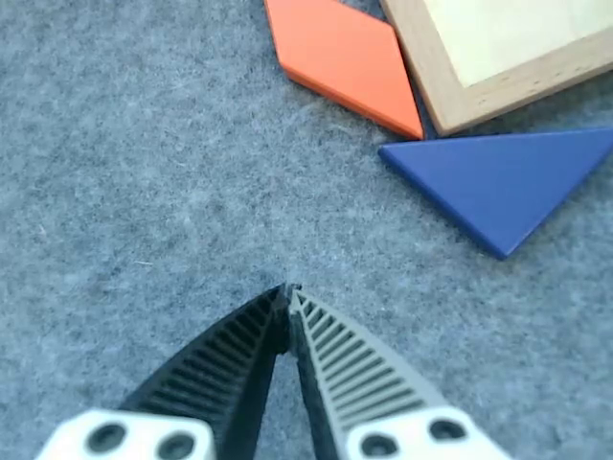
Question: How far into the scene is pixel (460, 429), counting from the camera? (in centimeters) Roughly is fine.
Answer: roughly 7 cm

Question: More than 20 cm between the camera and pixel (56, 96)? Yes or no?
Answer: no

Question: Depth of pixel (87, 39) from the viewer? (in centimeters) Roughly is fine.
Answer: roughly 16 cm

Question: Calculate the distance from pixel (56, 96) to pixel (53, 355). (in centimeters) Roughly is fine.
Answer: roughly 9 cm

